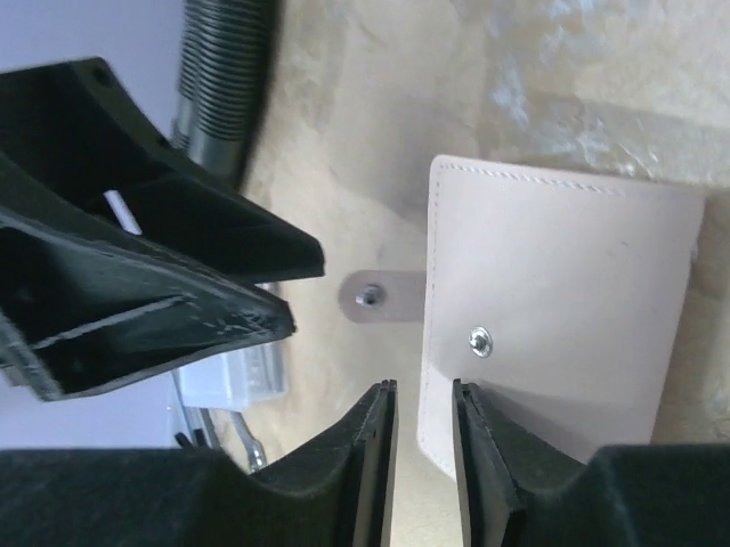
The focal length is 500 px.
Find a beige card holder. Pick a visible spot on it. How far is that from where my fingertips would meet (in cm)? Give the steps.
Where the fingertips would meet: at (426, 368), depth ~ 14.8 cm
Beige card holder: at (562, 247), depth ~ 12.4 cm
Forward = object depth - fingertip depth = 12.4 - 14.8 = -2.4 cm
Right of the fingertips ~ 3.5 cm
Down from the fingertips ~ -3.4 cm
Straight-line distance = sqrt(forward**2 + right**2 + down**2) = sqrt((-2.4)**2 + 3.5**2 + (-3.4)**2) = 5.4 cm
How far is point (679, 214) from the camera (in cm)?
11.2
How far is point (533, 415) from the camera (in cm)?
13.8
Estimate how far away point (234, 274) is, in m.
0.216
